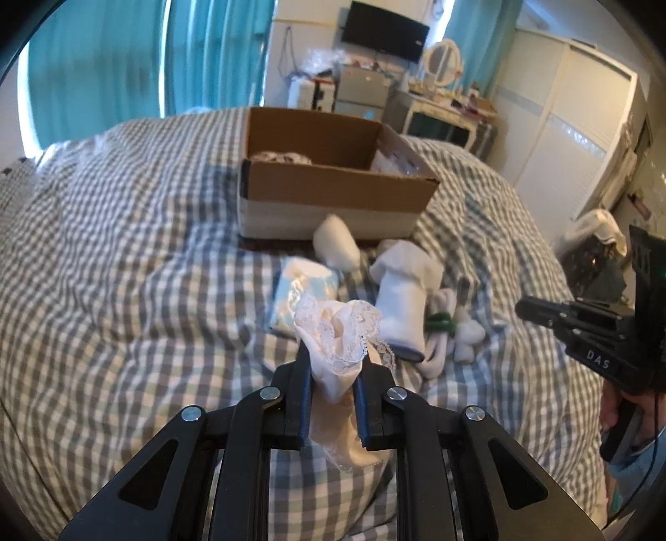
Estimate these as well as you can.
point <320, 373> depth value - 0.088 m
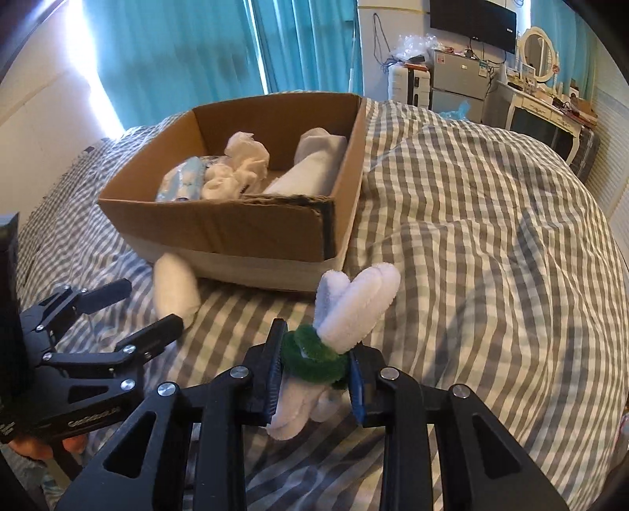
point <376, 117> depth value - 0.333 m
